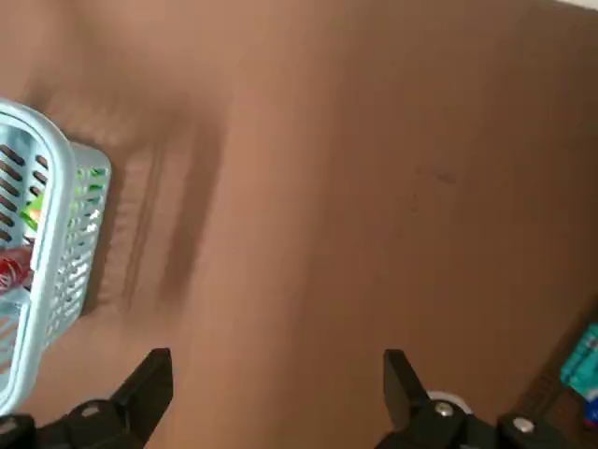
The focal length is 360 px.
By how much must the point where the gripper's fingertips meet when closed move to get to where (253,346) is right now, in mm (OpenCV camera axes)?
(-63, 131, 402)

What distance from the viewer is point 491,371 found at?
23.41 inches

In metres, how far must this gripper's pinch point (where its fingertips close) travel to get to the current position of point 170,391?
0.05

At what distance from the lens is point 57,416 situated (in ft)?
1.82

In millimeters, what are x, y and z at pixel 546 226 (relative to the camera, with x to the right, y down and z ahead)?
(383, 1, 559)

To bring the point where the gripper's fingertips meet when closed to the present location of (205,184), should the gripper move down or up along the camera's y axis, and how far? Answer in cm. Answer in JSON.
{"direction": "up", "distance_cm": 11.3}

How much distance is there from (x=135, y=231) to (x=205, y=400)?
0.29 meters

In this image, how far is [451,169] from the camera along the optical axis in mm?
533

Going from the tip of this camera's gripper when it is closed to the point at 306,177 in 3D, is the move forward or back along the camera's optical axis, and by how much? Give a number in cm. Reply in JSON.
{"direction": "forward", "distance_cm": 36.4}

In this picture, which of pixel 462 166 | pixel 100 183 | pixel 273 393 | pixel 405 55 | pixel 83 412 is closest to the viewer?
pixel 83 412

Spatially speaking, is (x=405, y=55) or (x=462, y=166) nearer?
(x=405, y=55)

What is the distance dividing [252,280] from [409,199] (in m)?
0.26

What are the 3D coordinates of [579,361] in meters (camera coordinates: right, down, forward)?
(0.445, 0.215, 0.571)

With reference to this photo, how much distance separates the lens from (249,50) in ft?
1.59

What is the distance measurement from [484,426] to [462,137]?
0.50 metres

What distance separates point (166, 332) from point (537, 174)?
61.0 cm

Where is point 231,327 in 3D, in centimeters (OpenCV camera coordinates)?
(-10.5, 15.5, 55.0)

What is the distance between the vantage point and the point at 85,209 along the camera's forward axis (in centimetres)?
43.4

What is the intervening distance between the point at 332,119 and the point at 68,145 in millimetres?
323

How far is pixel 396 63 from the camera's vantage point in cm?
50.2

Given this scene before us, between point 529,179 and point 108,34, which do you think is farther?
point 529,179

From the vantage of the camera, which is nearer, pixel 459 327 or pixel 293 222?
pixel 293 222

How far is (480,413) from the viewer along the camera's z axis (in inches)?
23.86

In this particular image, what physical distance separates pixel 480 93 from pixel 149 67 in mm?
464

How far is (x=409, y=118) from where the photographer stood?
51.6 centimetres

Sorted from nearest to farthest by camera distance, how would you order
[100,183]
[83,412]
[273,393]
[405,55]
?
1. [83,412]
2. [100,183]
3. [405,55]
4. [273,393]

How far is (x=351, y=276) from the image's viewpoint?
0.55 metres
